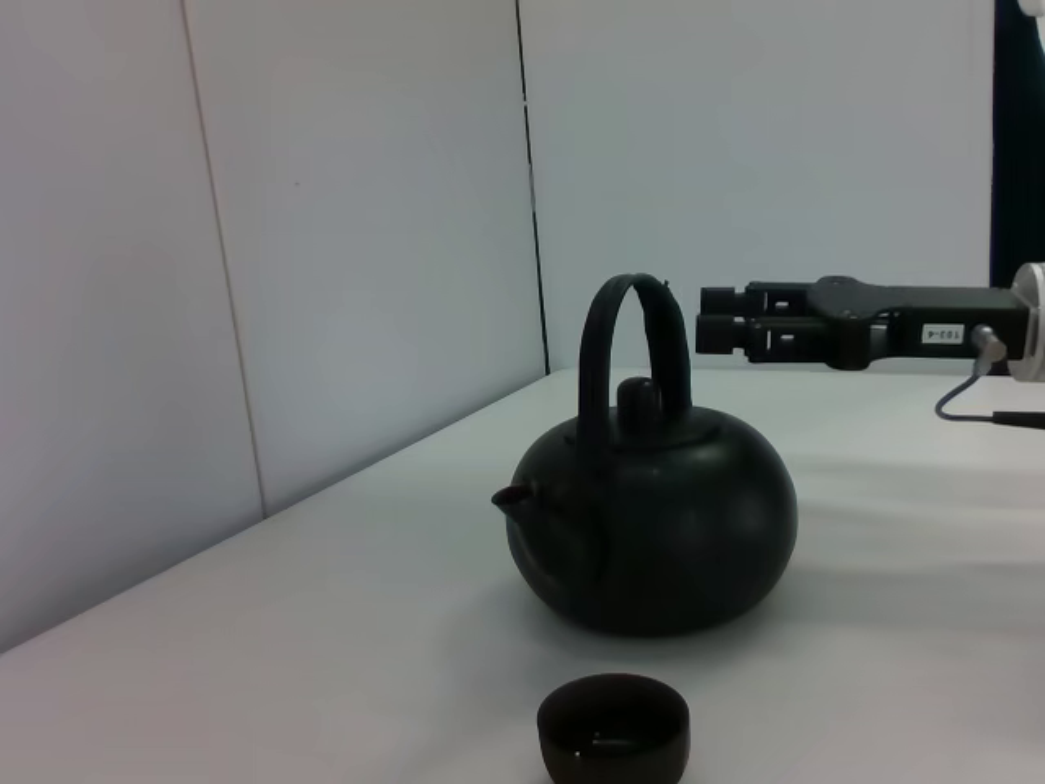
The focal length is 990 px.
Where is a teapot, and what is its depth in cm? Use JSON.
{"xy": [650, 510], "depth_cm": 41.3}
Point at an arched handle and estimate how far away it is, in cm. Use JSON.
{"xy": [665, 327], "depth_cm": 48.2}
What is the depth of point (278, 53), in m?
0.668
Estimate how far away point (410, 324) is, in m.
0.808
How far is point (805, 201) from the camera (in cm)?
86.1
